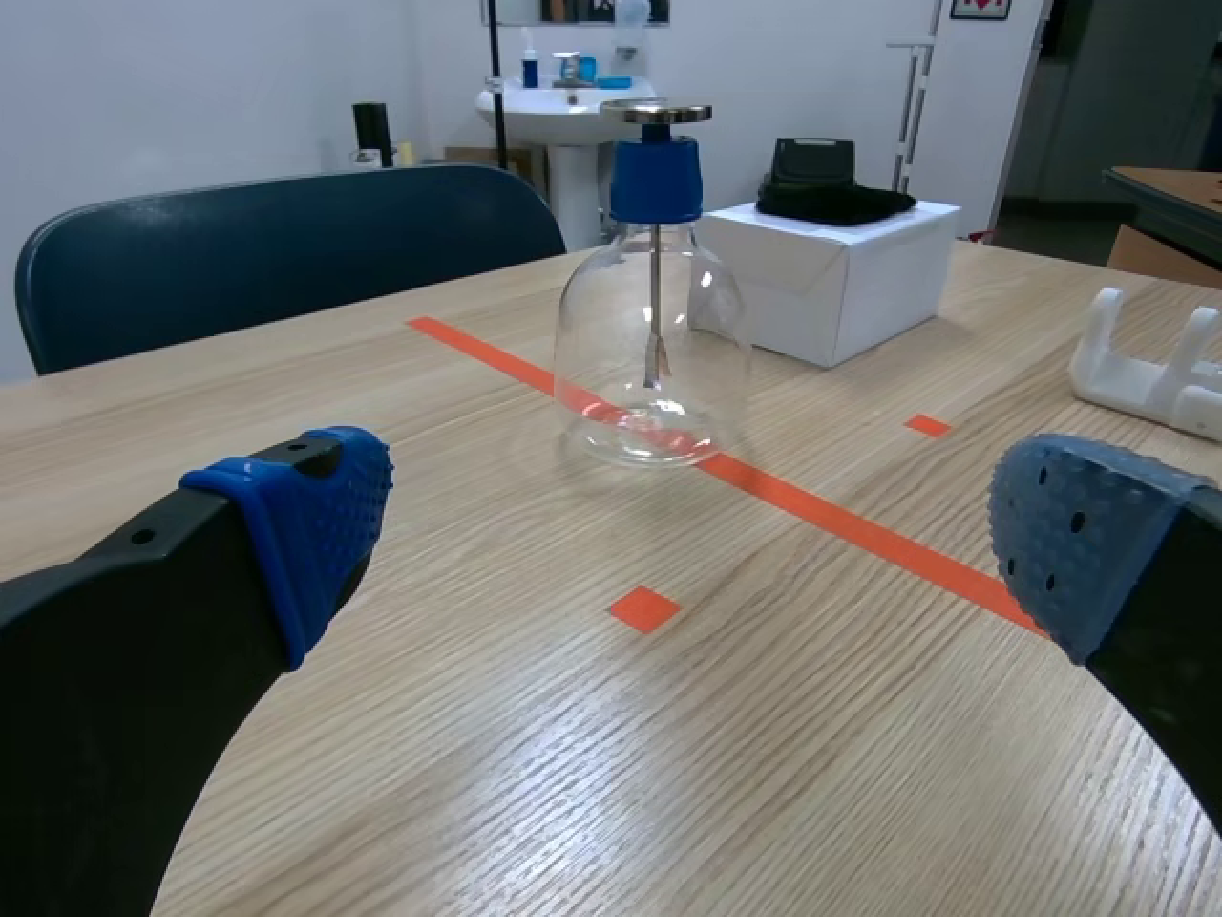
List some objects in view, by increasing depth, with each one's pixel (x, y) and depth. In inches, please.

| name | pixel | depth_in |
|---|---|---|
| clear glass jar | [652, 363] | 12.6 |
| white plastic holder | [1184, 394] | 15.5 |
| white box | [820, 295] | 17.6 |
| dark blue chair | [119, 277] | 21.2 |
| black device | [371, 119] | 68.7 |
| white sink | [569, 123] | 87.5 |
| black device | [814, 161] | 96.4 |

